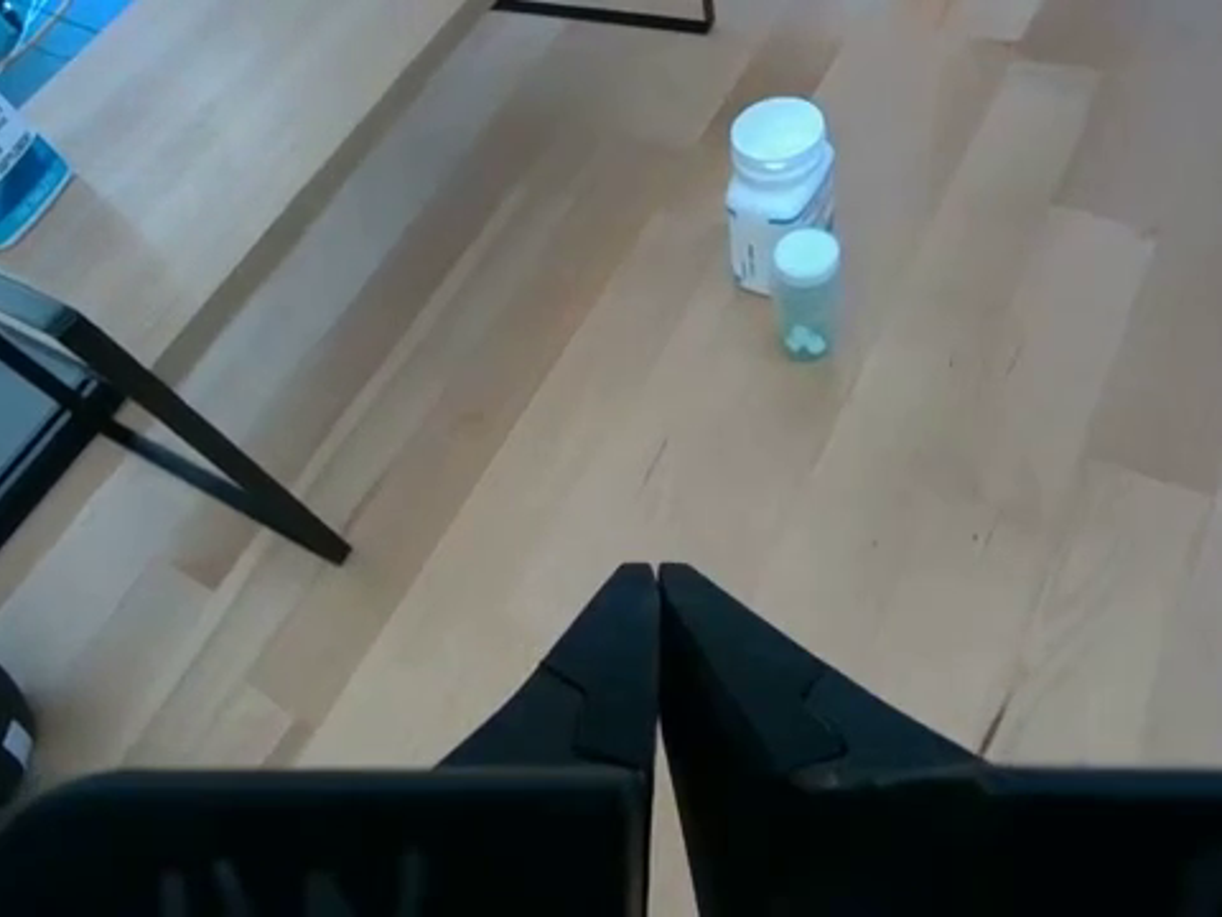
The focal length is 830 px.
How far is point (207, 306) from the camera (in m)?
0.290
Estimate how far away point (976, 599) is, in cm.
31.6
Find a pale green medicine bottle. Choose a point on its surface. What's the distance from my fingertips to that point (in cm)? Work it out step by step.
Where the fingertips would meet: pixel (649, 610), depth: about 11.0 cm
Pale green medicine bottle: pixel (805, 284), depth: about 33.9 cm
Forward = object depth - fingertip depth = 33.9 - 11.0 = 22.9 cm
Right of the fingertips: about 8.6 cm
Down from the fingertips: about -9.4 cm
Distance = sqrt(forward^2 + right^2 + down^2) = sqrt(22.9^2 + 8.6^2 + (-9.4)^2) = 26.2 cm
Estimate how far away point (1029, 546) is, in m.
0.321
